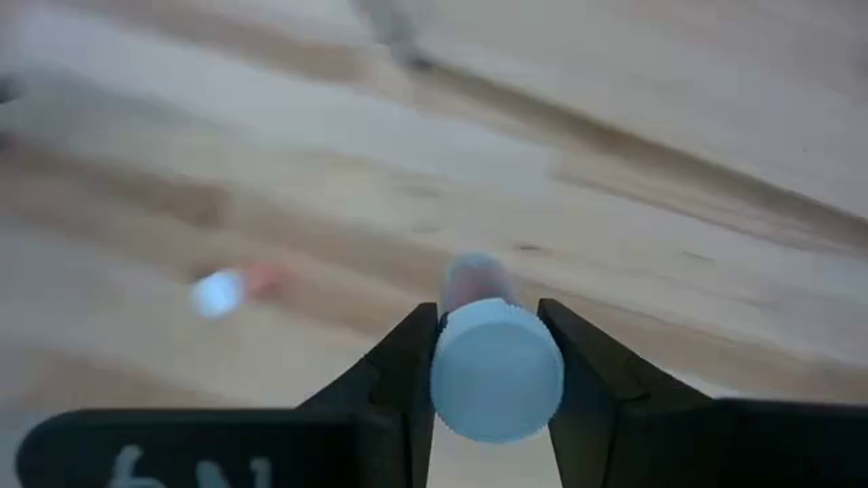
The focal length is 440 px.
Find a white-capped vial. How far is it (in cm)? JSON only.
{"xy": [495, 366], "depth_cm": 7.6}
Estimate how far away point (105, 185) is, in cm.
33.6
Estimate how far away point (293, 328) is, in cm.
34.2
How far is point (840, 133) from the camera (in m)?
0.262
